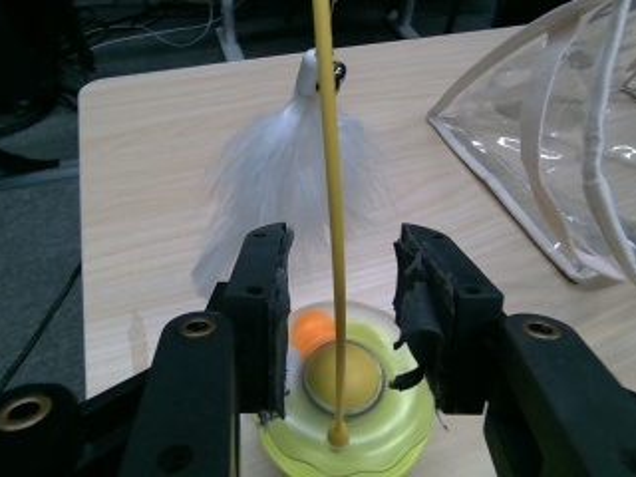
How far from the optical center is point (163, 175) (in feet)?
1.152

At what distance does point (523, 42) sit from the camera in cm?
29.6

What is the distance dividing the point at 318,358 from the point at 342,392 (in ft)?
0.128

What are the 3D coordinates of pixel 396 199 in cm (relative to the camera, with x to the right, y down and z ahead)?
(6.3, -3.1, 35.1)

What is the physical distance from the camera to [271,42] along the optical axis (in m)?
1.750

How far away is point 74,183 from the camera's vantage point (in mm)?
1180

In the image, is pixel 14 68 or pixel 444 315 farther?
pixel 14 68

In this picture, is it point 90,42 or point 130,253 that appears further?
point 90,42

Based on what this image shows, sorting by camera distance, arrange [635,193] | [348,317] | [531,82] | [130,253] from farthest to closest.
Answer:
[635,193], [130,253], [531,82], [348,317]

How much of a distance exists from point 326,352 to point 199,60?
5.500 ft

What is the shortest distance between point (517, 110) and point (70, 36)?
143.9 cm

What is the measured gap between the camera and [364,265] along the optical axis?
0.309 metres

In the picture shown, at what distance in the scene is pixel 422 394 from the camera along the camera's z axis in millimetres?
195

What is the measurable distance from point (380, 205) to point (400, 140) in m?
0.088

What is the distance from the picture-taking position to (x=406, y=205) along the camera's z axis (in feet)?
1.142

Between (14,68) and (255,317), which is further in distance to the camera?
(14,68)

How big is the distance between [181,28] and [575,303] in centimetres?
188.9

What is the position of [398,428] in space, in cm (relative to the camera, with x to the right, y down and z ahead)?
(3.4, 8.1, 18.4)

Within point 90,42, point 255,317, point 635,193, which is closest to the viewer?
point 255,317

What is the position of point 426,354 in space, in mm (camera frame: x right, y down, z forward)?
(21, 23, 84)

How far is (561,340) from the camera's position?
68mm

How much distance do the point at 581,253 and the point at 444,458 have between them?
136 mm

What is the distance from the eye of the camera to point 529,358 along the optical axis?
6.4 cm
